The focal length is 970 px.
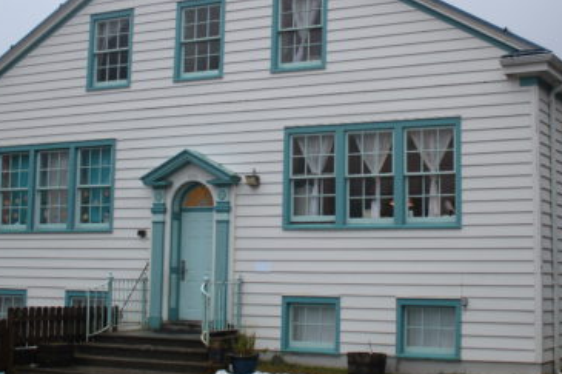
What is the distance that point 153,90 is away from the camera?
63.7 ft

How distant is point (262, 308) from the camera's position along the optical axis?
694 inches

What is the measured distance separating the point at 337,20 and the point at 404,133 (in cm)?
246

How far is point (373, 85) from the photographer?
55.5 feet

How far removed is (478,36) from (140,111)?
7096 millimetres

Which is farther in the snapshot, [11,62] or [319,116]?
[11,62]

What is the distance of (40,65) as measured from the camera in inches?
828

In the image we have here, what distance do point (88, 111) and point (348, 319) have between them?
7.28 metres

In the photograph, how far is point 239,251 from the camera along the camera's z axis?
708 inches

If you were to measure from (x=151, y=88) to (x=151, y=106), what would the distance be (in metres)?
0.38

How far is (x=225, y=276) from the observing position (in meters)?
18.0

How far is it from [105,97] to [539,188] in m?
9.22

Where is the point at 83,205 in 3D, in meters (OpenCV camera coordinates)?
(-4.05, 0.38, 20.19)

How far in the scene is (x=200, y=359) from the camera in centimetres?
1653

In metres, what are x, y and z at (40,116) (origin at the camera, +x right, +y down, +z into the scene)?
(-5.13, -1.52, 20.91)

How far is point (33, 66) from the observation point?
21.1 metres

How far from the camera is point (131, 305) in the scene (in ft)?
62.9

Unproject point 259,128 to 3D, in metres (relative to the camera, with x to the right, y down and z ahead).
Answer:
(-0.40, -1.08, 18.02)

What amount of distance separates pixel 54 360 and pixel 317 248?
5.02 meters

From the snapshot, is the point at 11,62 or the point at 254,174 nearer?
the point at 254,174

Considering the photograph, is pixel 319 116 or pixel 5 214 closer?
pixel 319 116
